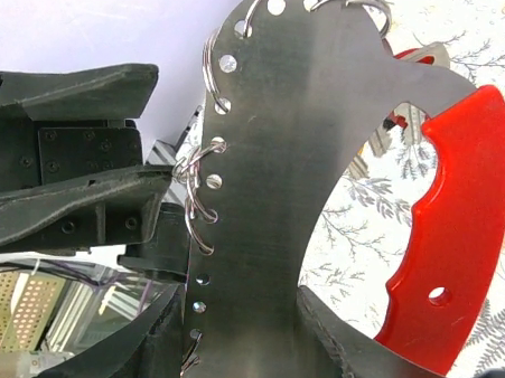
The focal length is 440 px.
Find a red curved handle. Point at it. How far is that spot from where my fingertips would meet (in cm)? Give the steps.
Where the fingertips would meet: at (240, 293), depth ≈ 14.9 cm
Red curved handle: at (460, 216), depth ≈ 11.9 cm
Ahead = object depth − fingertip depth = 11.9 − 14.9 = -3.0 cm
Right of the fingertips ≈ 6.0 cm
Down from the fingertips ≈ -2.5 cm
Straight-line distance = √(ahead² + right² + down²) = √((-3.0)² + 6.0² + (-2.5)²) = 7.2 cm
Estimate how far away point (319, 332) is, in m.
0.102
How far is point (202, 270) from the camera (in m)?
0.128
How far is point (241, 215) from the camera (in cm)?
12.2
